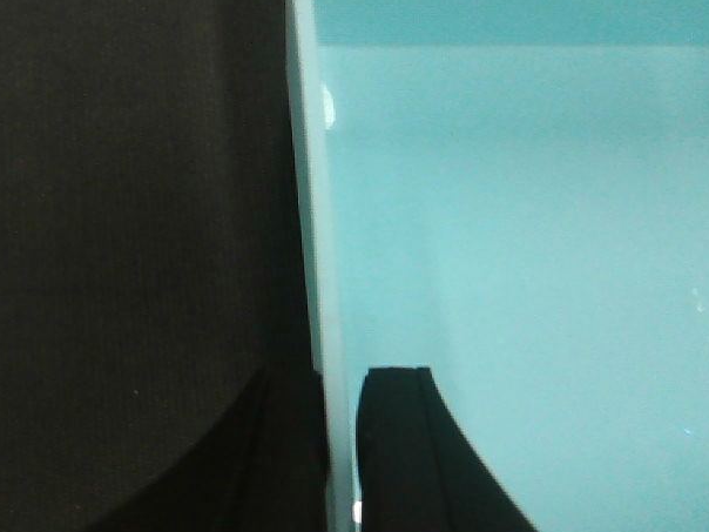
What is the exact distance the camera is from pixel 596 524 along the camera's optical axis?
8.67 inches

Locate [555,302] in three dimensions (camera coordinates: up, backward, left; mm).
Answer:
(-14, -232, -79)

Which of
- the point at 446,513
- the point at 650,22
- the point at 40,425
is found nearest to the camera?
the point at 446,513

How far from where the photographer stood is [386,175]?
0.762 feet

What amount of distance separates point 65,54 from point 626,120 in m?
0.235

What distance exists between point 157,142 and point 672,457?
0.778 feet

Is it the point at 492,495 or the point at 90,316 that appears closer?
the point at 492,495

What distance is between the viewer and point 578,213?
24.0 cm

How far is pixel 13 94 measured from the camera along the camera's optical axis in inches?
8.86

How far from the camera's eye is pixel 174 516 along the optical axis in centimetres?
6.8

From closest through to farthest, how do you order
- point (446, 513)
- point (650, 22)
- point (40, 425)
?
point (446, 513)
point (40, 425)
point (650, 22)

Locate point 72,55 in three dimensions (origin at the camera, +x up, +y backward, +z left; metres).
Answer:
(0.086, -0.232, 0.116)

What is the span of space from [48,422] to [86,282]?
0.051 meters

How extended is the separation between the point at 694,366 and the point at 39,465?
25.2 centimetres

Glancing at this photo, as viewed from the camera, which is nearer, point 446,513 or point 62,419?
point 446,513

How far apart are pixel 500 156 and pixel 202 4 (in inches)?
5.62

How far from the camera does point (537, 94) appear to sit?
24.2 cm

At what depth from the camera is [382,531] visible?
0.069m

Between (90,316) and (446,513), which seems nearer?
(446,513)

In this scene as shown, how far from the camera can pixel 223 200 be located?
22.9 centimetres

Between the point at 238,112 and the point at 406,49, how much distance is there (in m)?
0.074

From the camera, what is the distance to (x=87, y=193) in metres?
0.222

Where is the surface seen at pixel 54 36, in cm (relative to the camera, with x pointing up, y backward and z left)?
(9.4, -23.2, 12.3)
